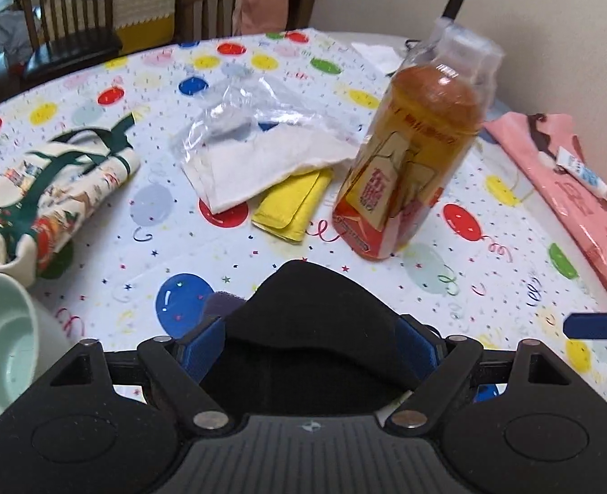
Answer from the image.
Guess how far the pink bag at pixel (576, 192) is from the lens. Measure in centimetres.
roughly 39.6 centimetres
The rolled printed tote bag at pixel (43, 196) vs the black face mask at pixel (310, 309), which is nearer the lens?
the black face mask
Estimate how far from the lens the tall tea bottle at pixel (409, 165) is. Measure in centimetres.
roughly 19.2 centimetres
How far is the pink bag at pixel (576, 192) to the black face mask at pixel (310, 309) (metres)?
roughly 0.497 metres
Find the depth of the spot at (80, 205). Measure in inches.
roughly 7.5 inches
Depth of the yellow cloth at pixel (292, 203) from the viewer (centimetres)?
roughly 26.1 centimetres
